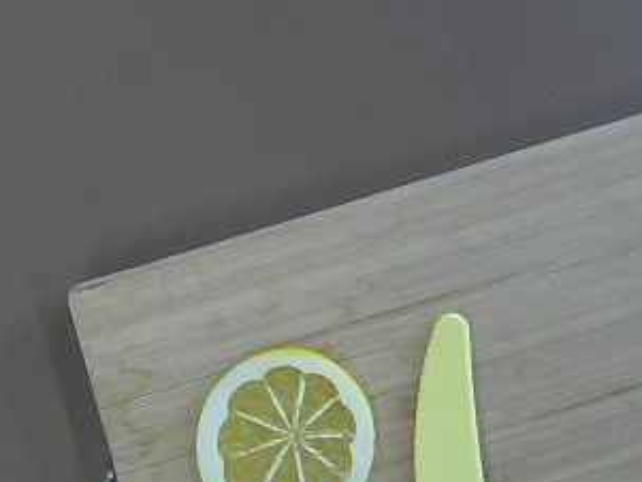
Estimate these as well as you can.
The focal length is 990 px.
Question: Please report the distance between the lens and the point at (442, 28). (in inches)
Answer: 13.8 inches.

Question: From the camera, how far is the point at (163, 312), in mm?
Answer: 327 millimeters, roughly.

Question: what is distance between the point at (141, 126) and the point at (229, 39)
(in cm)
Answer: Estimated: 4.3 centimeters.

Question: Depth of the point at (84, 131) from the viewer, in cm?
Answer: The camera is 34.0 centimeters from the point at (84, 131).

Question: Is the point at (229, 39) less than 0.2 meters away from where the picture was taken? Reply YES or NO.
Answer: NO.

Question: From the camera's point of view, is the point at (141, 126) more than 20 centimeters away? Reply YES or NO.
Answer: YES.

